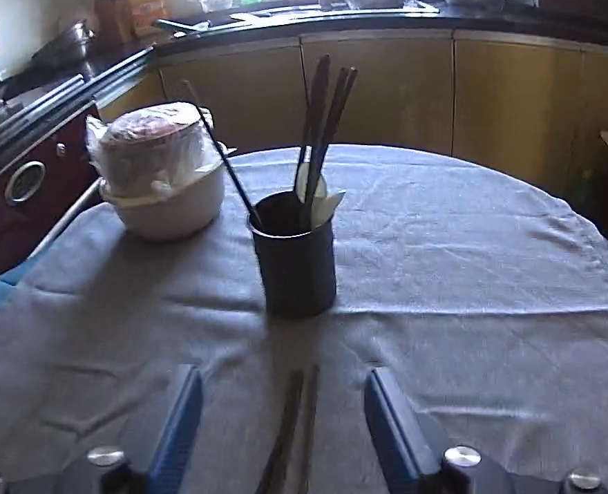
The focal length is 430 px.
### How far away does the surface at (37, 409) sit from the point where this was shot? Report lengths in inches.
13.5 in.

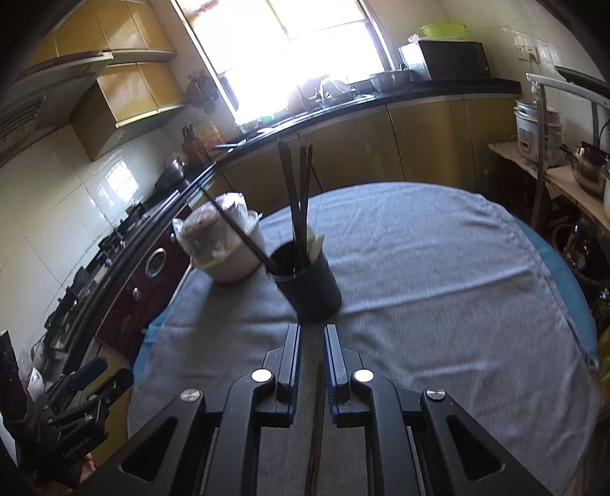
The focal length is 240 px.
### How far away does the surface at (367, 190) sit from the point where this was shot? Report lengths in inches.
22.3 in.

